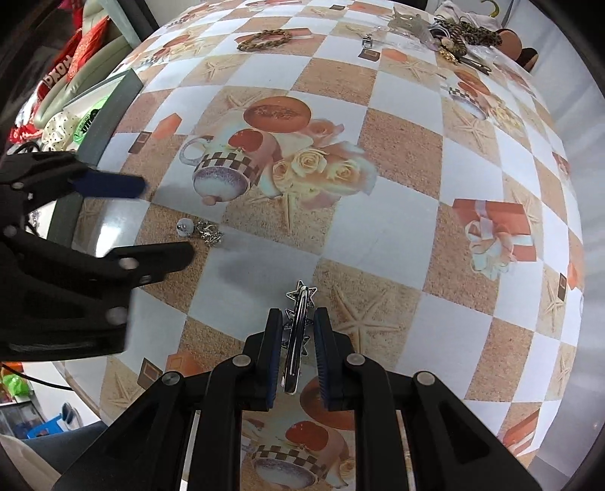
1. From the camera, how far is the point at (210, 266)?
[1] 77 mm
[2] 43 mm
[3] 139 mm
3
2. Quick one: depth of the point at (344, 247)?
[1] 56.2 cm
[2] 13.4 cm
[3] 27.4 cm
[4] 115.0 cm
2
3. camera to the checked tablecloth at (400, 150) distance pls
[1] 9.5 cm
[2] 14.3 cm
2
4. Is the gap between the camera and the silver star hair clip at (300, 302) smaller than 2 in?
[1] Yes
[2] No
2
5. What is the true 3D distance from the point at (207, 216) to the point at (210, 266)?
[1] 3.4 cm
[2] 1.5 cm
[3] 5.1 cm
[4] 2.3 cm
1
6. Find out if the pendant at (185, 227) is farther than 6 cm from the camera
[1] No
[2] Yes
2
